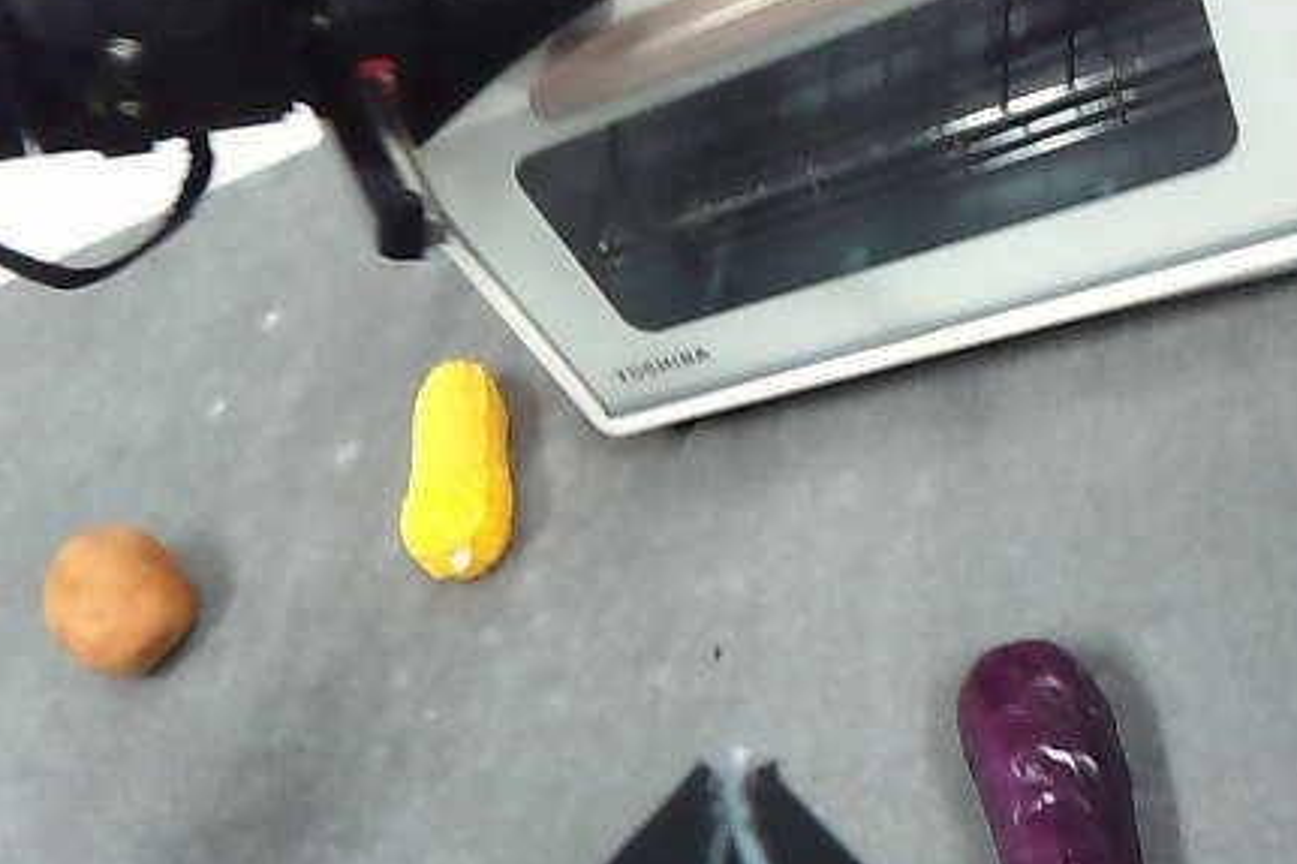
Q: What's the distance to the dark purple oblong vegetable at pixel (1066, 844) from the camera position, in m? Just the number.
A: 0.342
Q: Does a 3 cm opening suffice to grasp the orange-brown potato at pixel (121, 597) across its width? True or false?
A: False
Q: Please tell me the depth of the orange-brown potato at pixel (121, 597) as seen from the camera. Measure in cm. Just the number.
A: 61.9
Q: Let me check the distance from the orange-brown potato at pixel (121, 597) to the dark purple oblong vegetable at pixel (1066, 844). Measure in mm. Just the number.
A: 459
